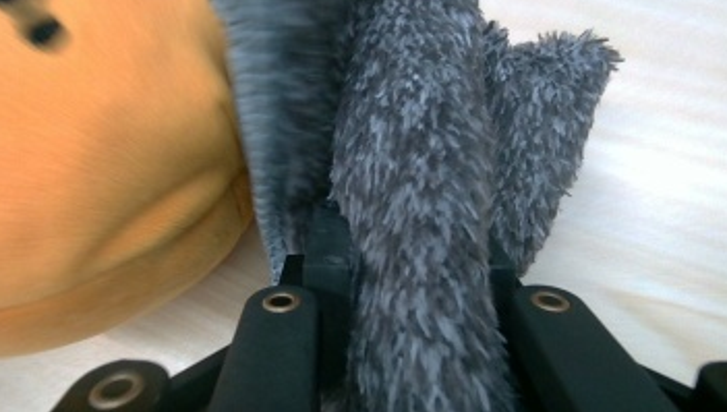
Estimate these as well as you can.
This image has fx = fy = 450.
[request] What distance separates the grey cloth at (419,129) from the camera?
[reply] ~77 millimetres.
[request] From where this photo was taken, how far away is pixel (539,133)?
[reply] ~98 millimetres.
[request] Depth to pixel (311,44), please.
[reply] ~87 millimetres.
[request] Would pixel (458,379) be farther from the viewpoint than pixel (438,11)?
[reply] No.
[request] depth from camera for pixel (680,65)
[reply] ~156 millimetres.
